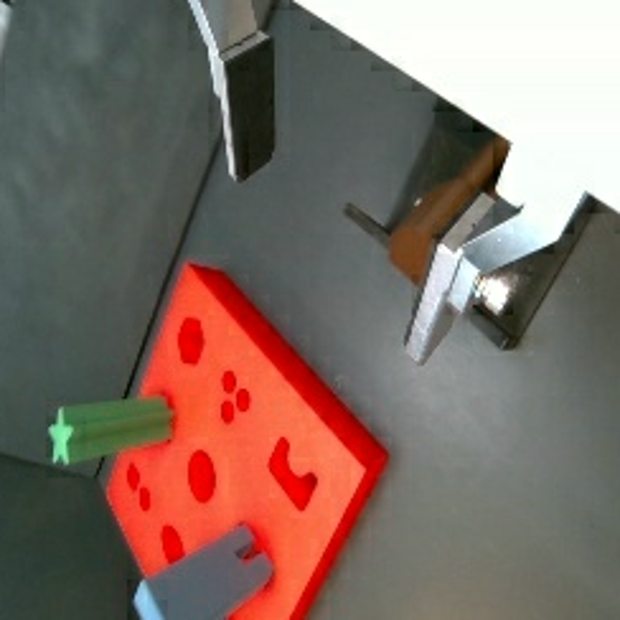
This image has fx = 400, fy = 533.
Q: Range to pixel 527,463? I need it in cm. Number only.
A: 27.4
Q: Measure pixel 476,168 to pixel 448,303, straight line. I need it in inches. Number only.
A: 6.4
